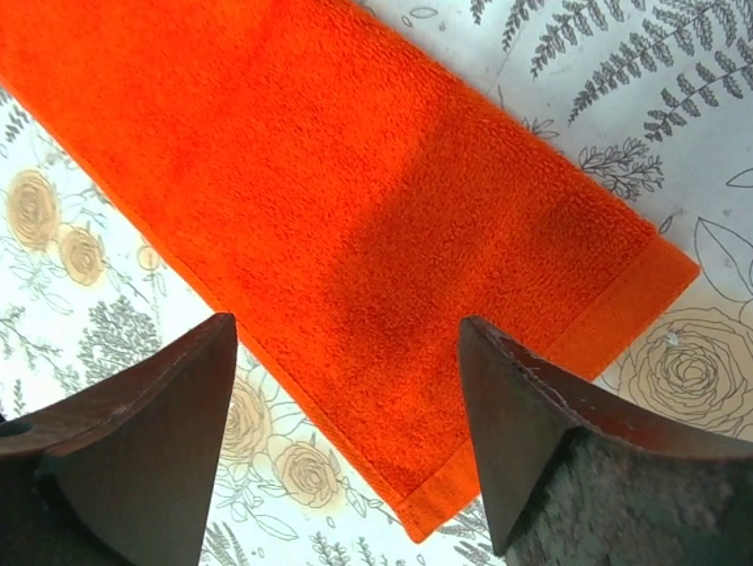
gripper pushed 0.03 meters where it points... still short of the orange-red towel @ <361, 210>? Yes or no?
Yes.
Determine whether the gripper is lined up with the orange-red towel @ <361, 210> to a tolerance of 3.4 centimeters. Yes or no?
Yes.
